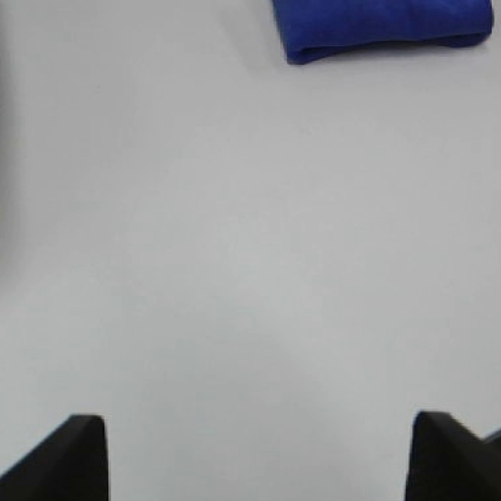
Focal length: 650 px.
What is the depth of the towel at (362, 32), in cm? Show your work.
True span ≈ 16.7 cm
Opposite edges: (279, 32), (491, 32)
Span in the image = 491 − 279 = 212 px
Depth = focal length × true span / span in the image = 650 × 16.7 / 212 = 51.2 cm
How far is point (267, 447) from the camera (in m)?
0.36
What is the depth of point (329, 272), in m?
0.42
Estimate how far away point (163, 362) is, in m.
0.40
